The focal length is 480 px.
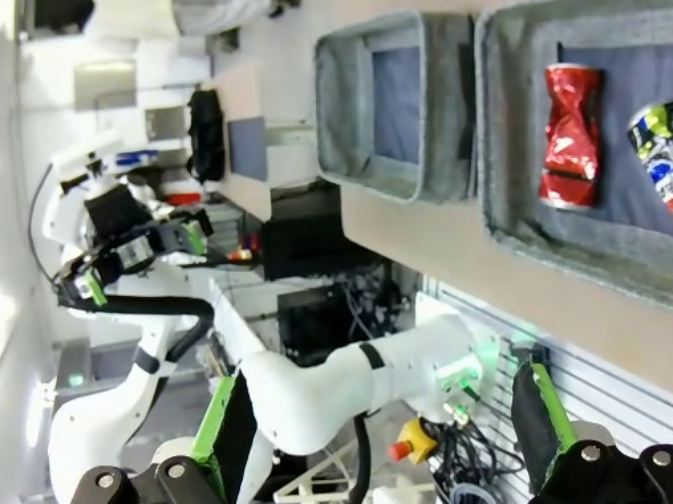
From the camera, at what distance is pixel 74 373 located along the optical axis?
178.51 inches

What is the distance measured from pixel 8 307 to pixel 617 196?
4.580 metres

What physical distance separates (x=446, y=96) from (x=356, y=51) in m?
0.280

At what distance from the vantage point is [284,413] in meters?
0.658

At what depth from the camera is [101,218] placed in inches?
17.90

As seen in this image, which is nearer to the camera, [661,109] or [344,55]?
[661,109]

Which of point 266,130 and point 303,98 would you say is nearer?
point 266,130

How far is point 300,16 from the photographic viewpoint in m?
3.089

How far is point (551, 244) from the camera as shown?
1.427ft

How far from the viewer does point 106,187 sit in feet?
1.532

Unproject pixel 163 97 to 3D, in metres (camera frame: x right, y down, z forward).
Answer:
(-2.170, -1.944, 5.669)

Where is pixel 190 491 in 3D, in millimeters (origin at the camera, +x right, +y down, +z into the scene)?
(-30, 49, 89)

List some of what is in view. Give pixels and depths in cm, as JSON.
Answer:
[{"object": "red can", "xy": [572, 138], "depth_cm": 37.2}]

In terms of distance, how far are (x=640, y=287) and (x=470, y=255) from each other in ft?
0.964

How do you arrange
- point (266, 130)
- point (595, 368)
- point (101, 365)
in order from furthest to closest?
point (101, 365) > point (266, 130) > point (595, 368)

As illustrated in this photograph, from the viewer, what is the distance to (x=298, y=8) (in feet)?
10.260

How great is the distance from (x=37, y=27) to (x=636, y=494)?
6.437m

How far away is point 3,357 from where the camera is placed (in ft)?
10.594
